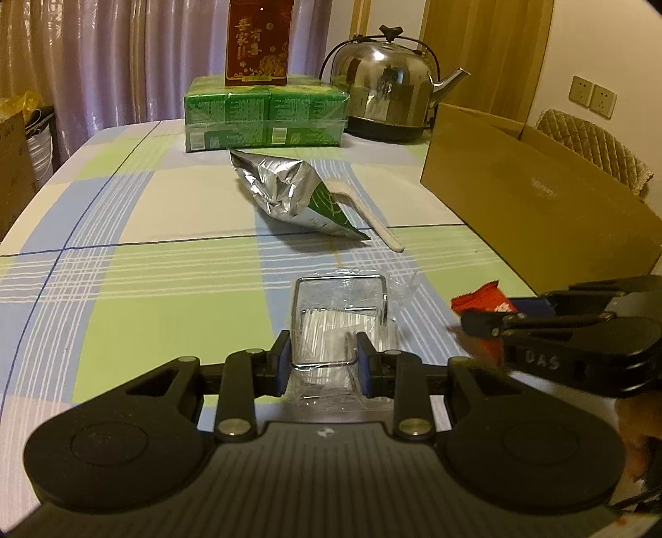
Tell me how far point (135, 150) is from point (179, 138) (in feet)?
0.28

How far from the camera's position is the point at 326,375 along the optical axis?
15.1cm

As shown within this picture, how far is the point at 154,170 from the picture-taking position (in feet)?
1.25

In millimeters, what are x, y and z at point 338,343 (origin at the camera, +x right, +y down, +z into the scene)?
(7, 41, 158)

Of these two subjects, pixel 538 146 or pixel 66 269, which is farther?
pixel 538 146

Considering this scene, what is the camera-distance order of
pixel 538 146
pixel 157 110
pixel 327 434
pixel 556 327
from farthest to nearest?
pixel 157 110, pixel 538 146, pixel 556 327, pixel 327 434

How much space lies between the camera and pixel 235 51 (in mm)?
397

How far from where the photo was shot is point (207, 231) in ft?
0.96

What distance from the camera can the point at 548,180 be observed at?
0.23 metres

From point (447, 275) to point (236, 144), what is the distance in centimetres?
36.8

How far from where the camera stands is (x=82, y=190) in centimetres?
32.5

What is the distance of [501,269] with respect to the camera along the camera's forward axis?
0.995 feet

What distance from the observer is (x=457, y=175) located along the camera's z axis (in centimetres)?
36.3

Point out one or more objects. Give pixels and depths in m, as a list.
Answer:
- polished steel kettle (387, 95): 0.532 m

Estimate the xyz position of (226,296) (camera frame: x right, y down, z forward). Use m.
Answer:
(-0.077, 0.025, 0.232)

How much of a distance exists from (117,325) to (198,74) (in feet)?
4.59

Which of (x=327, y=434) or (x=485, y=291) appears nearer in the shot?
(x=327, y=434)

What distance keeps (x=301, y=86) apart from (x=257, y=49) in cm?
10.6
